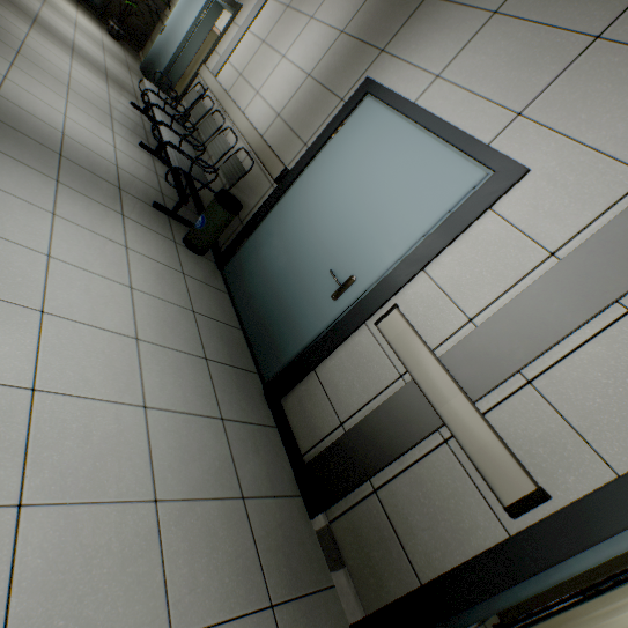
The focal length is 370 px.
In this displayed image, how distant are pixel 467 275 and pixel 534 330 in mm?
476

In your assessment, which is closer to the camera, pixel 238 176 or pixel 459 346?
pixel 459 346

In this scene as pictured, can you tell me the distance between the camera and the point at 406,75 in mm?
2972

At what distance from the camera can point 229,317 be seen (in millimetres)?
3246

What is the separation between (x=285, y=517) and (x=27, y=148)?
3.26 meters

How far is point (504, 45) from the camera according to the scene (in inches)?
97.1

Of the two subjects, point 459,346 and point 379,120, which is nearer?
point 459,346

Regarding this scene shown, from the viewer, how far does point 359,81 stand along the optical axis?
132 inches

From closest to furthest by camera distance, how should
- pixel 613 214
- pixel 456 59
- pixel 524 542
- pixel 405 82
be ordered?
pixel 524 542
pixel 613 214
pixel 456 59
pixel 405 82

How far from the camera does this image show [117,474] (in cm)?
154

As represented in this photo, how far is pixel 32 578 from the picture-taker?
111 cm

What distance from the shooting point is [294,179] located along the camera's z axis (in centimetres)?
346

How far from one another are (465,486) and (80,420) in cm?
179

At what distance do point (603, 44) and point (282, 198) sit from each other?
7.71ft

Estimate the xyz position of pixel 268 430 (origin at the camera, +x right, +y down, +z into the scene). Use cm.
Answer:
(-31, 80, 250)

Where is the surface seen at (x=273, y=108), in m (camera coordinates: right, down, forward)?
(-0.46, -2.29, 4.21)

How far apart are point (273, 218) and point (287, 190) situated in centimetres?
29

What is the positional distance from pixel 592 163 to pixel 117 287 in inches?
110

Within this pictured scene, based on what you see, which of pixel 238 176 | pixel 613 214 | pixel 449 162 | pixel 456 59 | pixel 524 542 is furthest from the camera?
pixel 238 176

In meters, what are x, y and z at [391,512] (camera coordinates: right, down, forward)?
(0.41, 1.05, 1.91)

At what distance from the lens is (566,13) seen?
2260 millimetres

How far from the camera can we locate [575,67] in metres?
2.11

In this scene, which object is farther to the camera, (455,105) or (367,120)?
(367,120)
